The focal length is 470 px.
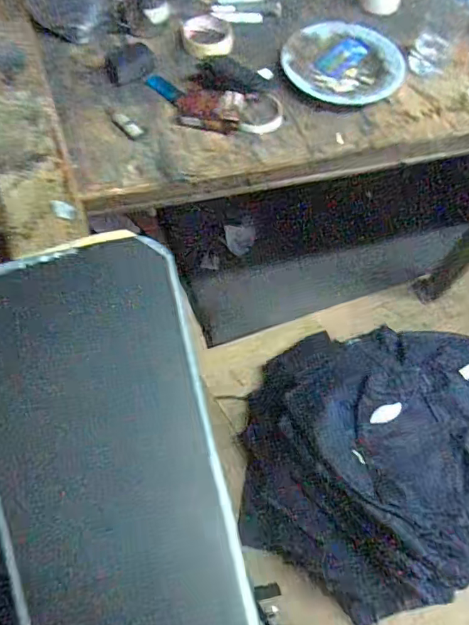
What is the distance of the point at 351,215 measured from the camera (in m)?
1.227

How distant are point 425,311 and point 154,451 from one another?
124.8 centimetres

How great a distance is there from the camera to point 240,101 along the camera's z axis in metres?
0.707

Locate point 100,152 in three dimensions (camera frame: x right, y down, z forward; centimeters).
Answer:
(-19.1, -22.8, 67.3)

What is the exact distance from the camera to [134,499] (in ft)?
1.602

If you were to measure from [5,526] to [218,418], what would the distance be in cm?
93.1

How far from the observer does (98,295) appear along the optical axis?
559mm

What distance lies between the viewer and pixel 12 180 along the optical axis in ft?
1.987

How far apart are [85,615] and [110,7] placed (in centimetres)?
85.3

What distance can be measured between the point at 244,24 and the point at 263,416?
3.120 feet

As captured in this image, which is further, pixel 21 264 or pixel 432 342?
pixel 432 342

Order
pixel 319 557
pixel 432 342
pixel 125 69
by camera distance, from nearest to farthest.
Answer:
pixel 125 69, pixel 432 342, pixel 319 557

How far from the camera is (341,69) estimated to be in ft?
2.557

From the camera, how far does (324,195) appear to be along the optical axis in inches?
47.50

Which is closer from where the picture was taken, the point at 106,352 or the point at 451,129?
the point at 106,352

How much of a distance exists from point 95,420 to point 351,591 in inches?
39.54

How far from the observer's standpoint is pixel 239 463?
1311 millimetres

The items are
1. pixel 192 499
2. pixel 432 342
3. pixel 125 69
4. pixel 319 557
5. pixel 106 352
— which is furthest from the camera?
pixel 319 557

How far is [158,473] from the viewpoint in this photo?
50.3 cm

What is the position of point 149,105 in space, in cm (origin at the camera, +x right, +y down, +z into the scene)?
(-13.4, -32.4, 73.8)

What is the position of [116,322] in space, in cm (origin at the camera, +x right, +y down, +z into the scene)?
(-13.9, 1.2, 55.4)

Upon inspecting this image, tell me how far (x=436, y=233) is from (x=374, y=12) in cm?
54.6
